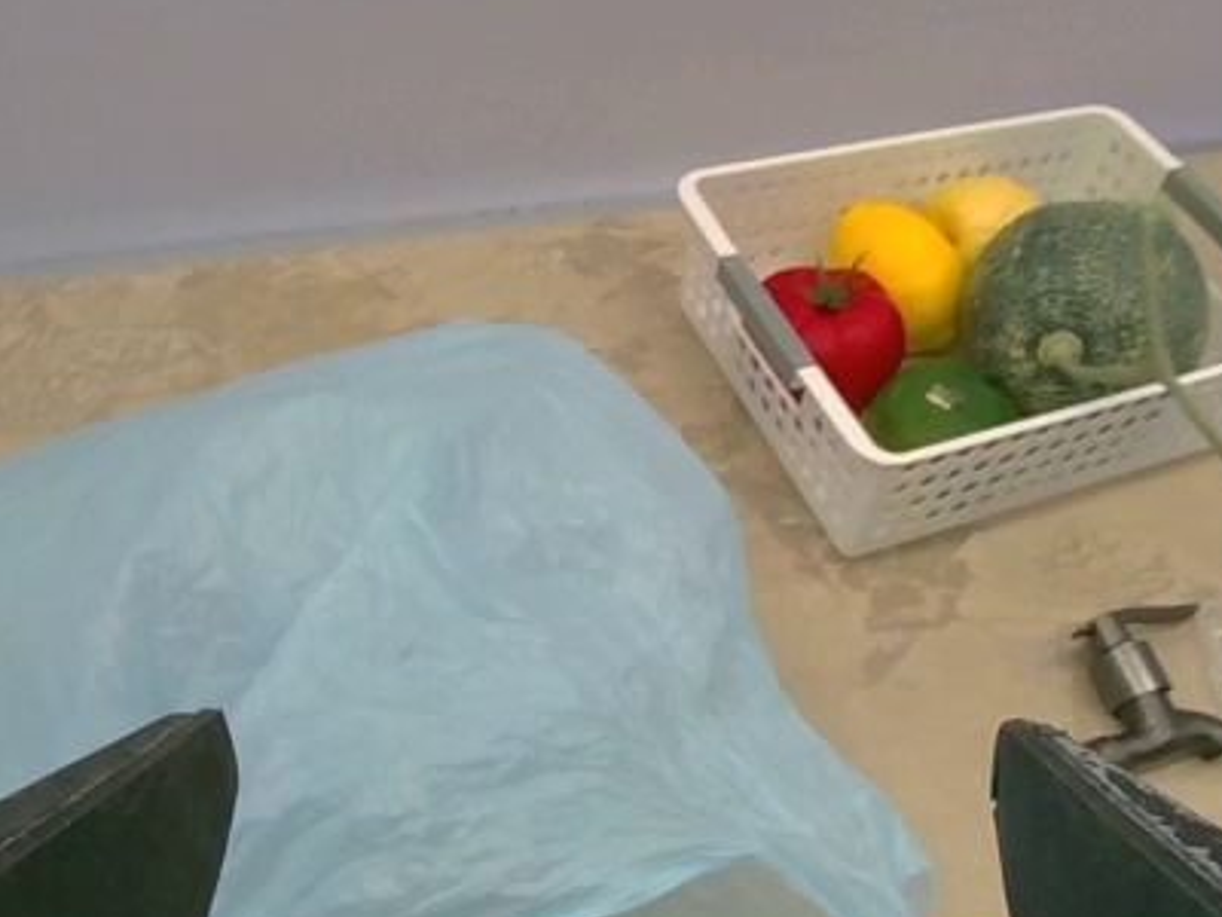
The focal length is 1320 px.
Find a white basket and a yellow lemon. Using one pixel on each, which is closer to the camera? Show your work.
White basket: pixel (887, 496), depth ≈ 58.9 cm
Yellow lemon: pixel (887, 243), depth ≈ 68.9 cm
Comparison: 58.9 < 68.9
Answer: white basket
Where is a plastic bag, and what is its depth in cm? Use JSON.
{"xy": [572, 894], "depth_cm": 33.4}
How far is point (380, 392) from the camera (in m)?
0.41
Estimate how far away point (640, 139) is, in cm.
78.3
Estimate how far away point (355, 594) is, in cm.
36.3
